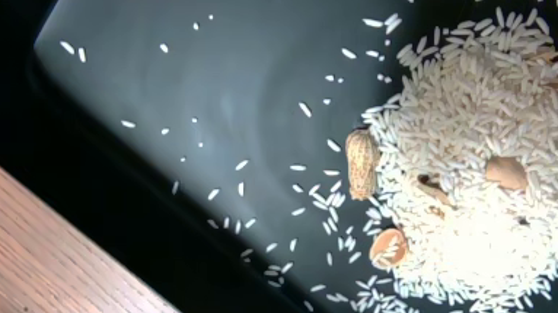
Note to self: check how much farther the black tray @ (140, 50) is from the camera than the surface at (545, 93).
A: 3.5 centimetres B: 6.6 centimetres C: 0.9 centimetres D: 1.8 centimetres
A: 3.5 centimetres

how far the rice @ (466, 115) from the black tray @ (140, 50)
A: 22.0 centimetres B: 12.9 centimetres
B: 12.9 centimetres

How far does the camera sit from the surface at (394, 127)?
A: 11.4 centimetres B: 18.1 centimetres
B: 18.1 centimetres

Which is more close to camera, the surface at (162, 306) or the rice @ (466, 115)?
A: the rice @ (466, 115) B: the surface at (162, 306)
A: the rice @ (466, 115)

